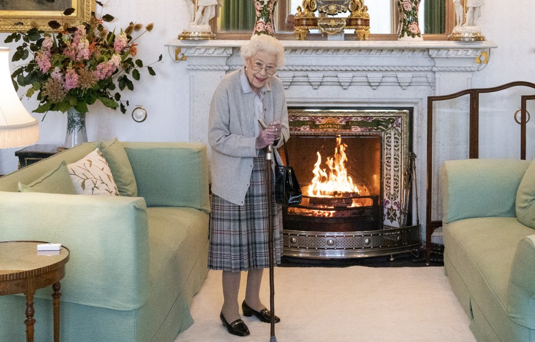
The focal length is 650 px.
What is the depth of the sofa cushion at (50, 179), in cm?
264.6
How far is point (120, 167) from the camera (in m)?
3.52
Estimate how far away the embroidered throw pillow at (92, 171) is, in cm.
307.9
